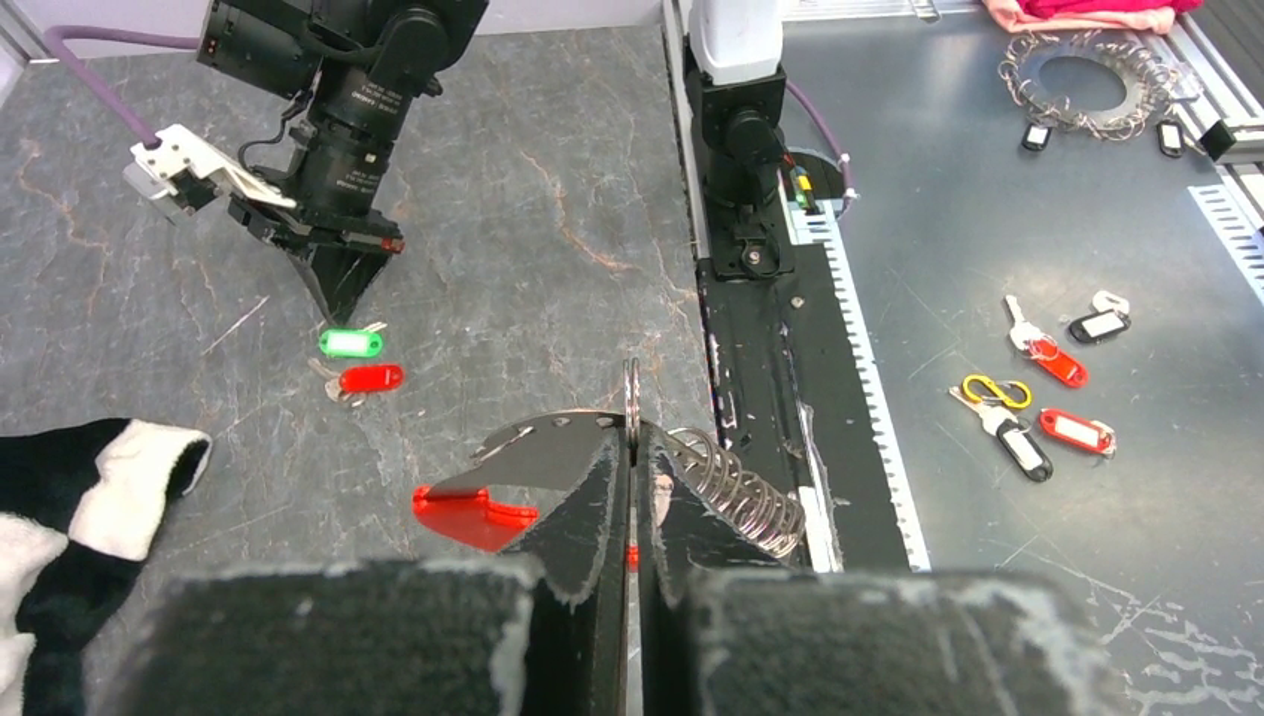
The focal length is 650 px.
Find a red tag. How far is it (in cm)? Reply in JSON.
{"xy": [370, 379], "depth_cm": 50.2}
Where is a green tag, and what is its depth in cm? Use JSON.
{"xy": [345, 343], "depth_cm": 51.2}
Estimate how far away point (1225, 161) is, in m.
0.609
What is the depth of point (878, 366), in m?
0.508
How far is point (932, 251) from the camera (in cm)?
56.3
